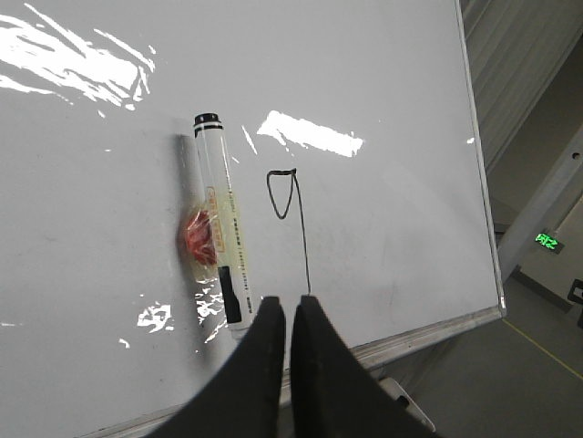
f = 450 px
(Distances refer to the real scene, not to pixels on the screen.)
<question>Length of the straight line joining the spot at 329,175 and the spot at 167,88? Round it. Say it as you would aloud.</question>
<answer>Six inches</answer>
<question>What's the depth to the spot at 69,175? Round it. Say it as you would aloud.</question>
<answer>Eight inches</answer>
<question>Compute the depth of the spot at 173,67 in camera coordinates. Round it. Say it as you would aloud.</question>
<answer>Ten inches</answer>
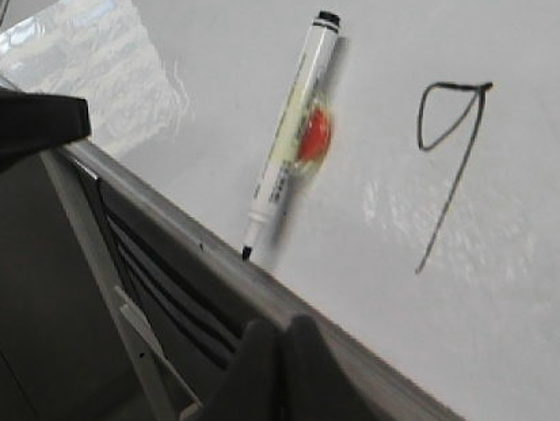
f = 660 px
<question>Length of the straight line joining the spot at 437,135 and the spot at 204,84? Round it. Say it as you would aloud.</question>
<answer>Eight inches</answer>
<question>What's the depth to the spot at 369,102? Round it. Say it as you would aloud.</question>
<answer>Thirteen inches</answer>
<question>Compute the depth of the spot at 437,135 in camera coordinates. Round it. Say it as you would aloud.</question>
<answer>Twelve inches</answer>
